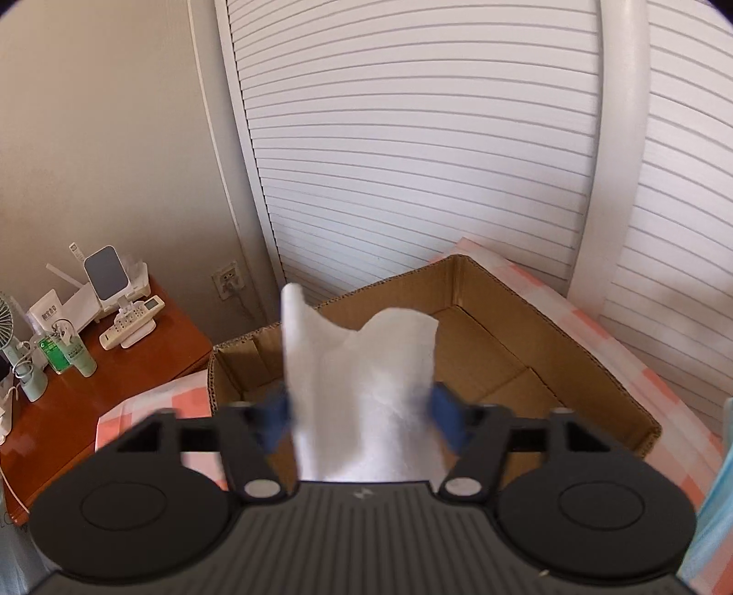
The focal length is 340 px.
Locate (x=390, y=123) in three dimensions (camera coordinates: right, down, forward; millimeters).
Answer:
(39, -275, 458)

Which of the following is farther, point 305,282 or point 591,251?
point 305,282

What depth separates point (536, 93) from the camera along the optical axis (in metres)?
0.297

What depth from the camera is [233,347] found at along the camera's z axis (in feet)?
0.881

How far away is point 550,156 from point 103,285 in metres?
0.670

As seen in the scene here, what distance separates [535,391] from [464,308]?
0.409ft

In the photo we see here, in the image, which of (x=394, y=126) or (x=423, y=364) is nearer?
(x=423, y=364)

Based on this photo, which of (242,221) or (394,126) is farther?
(242,221)

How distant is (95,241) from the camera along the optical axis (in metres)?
0.577

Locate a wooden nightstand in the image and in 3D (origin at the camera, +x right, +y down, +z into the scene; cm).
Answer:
[91,389], at (-42.7, 12.8, 39.7)

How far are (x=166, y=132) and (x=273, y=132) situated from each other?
0.850 ft

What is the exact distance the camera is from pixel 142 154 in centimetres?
58.7

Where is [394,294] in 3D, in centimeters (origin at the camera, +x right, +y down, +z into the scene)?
(2.8, -1.2, 31.7)

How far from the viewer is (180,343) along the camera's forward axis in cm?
46.5

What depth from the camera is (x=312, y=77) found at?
49.4 centimetres

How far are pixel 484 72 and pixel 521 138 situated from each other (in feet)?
0.308

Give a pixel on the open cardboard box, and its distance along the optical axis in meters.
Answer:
[573, 361], 0.221 meters

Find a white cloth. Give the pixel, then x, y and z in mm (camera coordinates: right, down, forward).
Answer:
(362, 366), at (-1, 26, 149)

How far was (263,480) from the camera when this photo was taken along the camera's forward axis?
0.205ft

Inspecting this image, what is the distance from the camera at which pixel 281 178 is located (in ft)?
2.357
